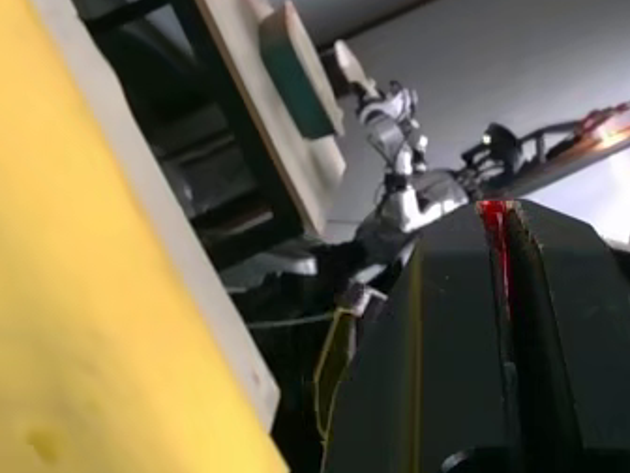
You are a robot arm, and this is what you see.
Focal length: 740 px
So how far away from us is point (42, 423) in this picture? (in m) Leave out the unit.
0.331
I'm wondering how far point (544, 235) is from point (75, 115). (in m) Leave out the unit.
0.478
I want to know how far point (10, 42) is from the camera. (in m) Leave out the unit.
0.467
